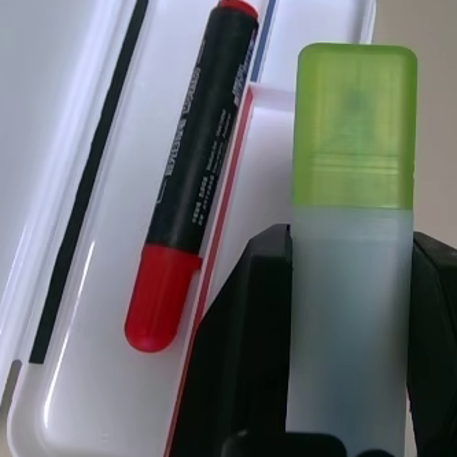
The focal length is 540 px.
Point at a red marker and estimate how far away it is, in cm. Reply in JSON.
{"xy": [187, 218], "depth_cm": 17.0}
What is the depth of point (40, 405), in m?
0.168
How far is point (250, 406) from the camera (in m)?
0.072
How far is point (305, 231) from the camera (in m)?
0.107
